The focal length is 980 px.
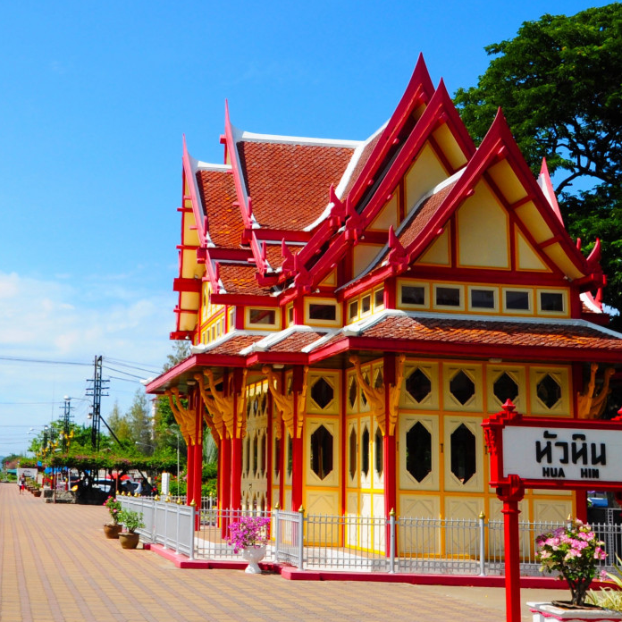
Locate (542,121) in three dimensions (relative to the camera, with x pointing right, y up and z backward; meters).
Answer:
(7.40, 6.06, -31.08)

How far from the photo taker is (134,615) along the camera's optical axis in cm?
1254

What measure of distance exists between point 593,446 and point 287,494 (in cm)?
1331

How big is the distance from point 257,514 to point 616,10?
21394 millimetres

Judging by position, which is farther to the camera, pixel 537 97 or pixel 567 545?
pixel 537 97

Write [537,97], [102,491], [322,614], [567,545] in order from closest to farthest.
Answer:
[567,545] → [322,614] → [537,97] → [102,491]

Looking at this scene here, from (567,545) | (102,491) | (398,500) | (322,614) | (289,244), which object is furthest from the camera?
(102,491)

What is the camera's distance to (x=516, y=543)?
34.3ft

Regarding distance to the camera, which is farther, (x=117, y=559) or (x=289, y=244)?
(x=289, y=244)

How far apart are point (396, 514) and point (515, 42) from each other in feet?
61.2

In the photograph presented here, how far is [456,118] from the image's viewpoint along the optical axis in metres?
23.0

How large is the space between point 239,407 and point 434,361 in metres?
6.95

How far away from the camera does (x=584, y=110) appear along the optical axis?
31.5m

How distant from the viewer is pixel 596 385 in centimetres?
2070

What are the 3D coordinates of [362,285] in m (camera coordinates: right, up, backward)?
(1.13, 0.56, -21.41)

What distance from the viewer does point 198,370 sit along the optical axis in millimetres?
25411

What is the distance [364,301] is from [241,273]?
5531 millimetres

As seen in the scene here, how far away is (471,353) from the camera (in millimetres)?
18740

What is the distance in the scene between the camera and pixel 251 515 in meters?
19.5

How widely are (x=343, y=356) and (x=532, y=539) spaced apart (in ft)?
17.9

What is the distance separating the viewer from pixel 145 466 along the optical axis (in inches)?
2449

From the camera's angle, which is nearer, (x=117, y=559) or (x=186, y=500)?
(x=117, y=559)

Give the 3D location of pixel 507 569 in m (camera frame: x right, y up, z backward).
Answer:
(2.10, -2.78, -10.40)
